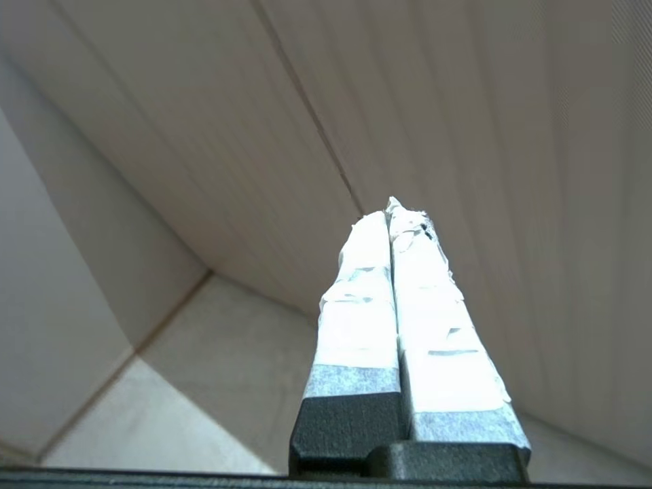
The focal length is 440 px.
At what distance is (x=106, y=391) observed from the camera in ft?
4.320

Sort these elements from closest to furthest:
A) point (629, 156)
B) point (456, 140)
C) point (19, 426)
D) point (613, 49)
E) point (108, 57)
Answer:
point (613, 49) → point (629, 156) → point (456, 140) → point (108, 57) → point (19, 426)

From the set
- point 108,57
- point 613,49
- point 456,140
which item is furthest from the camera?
point 108,57

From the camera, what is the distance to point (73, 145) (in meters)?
1.133

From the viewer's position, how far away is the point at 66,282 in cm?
119.7

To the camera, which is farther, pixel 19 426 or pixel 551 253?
pixel 19 426

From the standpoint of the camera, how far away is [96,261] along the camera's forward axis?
4.065 ft

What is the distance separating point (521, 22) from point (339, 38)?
15.9cm

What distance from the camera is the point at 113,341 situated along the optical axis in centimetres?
132.0

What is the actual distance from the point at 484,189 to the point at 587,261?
118 mm

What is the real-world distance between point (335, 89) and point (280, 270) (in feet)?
1.987

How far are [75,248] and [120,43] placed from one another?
2.435 feet

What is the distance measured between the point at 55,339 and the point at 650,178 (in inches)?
53.61

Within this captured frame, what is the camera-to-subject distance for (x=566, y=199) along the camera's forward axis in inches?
13.85

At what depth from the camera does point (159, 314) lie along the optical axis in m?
1.406

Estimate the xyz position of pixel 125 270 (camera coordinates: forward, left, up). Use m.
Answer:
(1.302, 0.585, -0.077)

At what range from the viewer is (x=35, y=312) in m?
1.156

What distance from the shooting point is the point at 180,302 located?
1.450m

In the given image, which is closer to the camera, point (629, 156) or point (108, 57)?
point (629, 156)

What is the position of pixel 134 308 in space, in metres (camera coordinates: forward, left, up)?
(1.346, 0.579, -0.196)

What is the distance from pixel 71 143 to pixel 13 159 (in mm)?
131

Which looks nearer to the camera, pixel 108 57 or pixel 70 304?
pixel 108 57

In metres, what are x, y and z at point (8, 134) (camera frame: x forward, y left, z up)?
(1.035, 0.732, 0.255)
